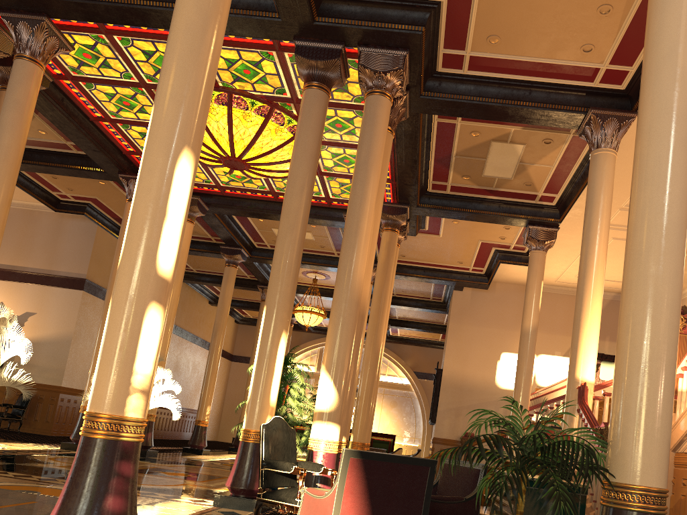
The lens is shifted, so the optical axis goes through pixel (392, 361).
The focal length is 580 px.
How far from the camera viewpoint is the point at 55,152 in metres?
12.5

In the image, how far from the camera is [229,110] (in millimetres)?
9387

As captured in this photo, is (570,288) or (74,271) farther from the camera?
(570,288)

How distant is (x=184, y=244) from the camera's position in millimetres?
13244

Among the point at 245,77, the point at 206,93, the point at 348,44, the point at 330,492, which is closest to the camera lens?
the point at 330,492

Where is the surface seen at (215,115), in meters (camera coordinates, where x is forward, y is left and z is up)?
(9.52, 2.89, 4.02)

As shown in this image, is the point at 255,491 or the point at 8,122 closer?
the point at 255,491

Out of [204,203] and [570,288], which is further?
[570,288]

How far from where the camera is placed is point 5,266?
16.2 meters

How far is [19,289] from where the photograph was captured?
52.8 feet

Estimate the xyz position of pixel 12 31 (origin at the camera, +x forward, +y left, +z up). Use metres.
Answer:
(7.73, 5.06, 4.37)

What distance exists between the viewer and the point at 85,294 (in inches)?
637

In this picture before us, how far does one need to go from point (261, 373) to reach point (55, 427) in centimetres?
1150

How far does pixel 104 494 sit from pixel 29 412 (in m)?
14.5

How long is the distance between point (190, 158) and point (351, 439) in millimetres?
8371

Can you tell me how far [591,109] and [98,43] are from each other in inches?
284

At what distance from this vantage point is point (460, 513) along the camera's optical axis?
4.44 meters

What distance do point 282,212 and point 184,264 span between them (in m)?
6.81

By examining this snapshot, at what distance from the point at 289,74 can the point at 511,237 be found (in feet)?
23.1

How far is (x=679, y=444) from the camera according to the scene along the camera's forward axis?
7322 millimetres

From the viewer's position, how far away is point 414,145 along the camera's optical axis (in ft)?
31.8

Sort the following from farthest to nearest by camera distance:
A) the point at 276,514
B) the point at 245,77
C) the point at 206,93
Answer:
the point at 245,77, the point at 276,514, the point at 206,93

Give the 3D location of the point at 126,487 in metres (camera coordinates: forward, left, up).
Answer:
(3.54, 1.59, -0.77)
